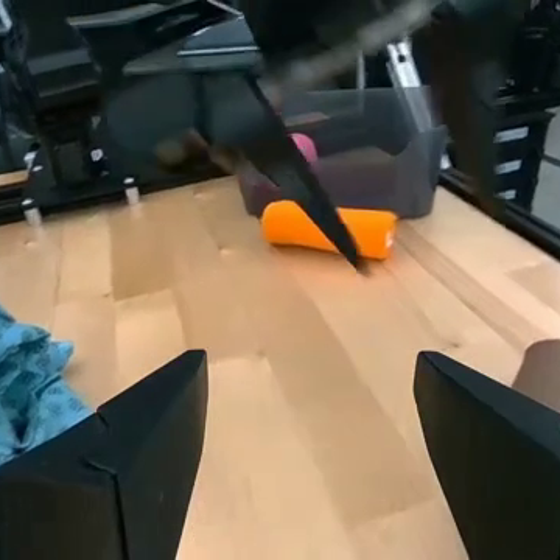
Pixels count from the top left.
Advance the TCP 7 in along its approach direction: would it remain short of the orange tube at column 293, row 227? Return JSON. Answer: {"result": true}
